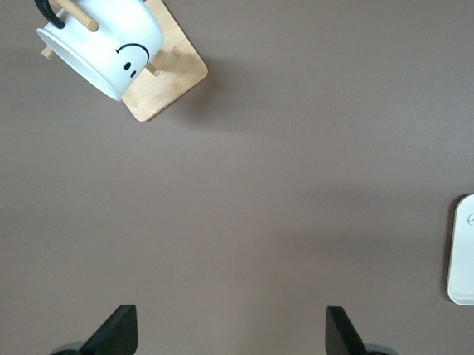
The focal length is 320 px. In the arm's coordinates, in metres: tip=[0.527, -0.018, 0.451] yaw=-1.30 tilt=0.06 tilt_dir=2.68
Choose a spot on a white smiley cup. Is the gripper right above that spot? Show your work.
White smiley cup: at (110, 55)
Spot straight below the gripper: (257, 202)
Gap right in the picture ~ -0.130 m
Gap up in the picture ~ 0.185 m
Picture right, in the arm's axes = (cos(yaw), sin(yaw)) = (cos(-1.30), sin(-1.30)) = (0.267, -0.964)
Picture up, in the arm's axes = (-sin(yaw), cos(yaw)) = (0.964, 0.267)
Move = gap right * picture right + gap up * picture up = -0.130 * (0.267, -0.964) + 0.185 * (0.964, 0.267) = (0.144, 0.175) m
Target = tip + move = (0.527, -0.018) + (0.144, 0.175) = (0.671, 0.157) m
Length of the move = sqrt(0.144**2 + 0.175**2) = 0.227 m
Lined up (within 0.02 m)? 0.227 >= 0.02, so no
